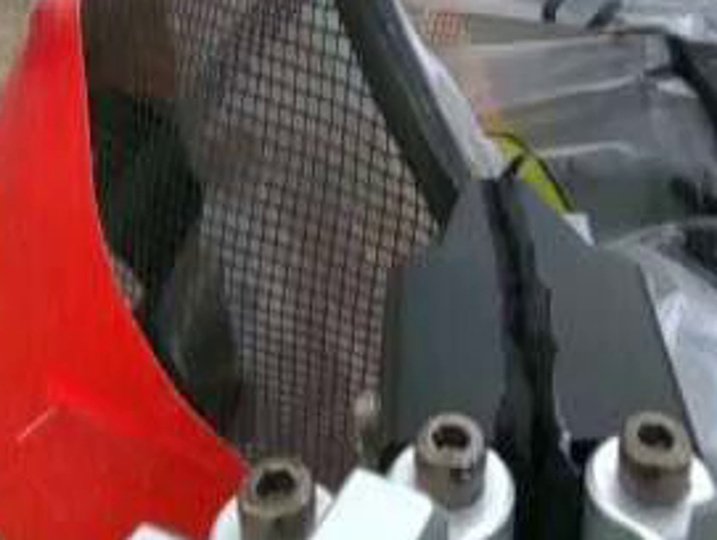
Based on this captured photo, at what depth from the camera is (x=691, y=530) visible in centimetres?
8.0

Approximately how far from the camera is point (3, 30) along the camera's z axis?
0.607 metres

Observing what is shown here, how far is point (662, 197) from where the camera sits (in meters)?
0.320

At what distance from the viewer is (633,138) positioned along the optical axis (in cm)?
32.3

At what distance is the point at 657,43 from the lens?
0.323 metres

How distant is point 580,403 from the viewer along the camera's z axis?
0.098 metres

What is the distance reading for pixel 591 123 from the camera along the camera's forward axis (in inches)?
12.67
